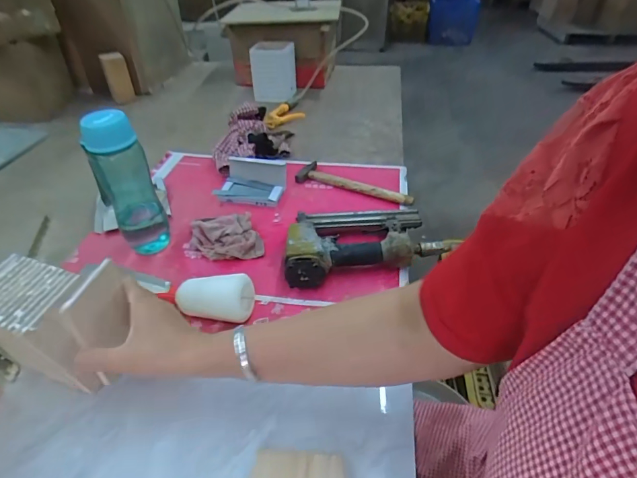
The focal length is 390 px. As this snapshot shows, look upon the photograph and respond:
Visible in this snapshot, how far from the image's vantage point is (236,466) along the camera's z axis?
0.389m

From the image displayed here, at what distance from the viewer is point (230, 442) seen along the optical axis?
0.406 metres

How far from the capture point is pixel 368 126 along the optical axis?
1.045 meters

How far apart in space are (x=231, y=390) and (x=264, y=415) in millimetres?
46

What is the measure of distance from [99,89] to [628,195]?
1.447m

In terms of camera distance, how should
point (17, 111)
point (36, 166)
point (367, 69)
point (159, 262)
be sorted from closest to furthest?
point (159, 262) < point (36, 166) < point (17, 111) < point (367, 69)

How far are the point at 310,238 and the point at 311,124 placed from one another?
1.894 ft

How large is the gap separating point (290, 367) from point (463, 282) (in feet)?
0.601

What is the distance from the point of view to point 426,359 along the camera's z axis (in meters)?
0.341

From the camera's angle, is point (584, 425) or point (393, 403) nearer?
point (584, 425)

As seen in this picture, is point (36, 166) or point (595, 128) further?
point (36, 166)

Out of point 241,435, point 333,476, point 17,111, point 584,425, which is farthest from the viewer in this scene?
point 17,111

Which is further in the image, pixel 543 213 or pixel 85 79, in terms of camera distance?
pixel 85 79

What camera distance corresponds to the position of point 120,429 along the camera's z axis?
0.415m

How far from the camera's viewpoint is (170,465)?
0.392m

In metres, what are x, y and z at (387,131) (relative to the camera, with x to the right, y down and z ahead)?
(0.178, -0.281, 1.026)

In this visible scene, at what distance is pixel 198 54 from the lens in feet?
7.397

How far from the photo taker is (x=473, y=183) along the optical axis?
2.150m

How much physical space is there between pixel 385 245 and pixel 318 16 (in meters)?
0.953

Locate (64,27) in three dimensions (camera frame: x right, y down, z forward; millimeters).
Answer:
(-752, -623, 1126)

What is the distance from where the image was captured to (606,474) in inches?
7.04

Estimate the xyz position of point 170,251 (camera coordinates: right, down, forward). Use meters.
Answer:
(-0.261, 0.022, 0.681)

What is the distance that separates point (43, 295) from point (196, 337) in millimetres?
185
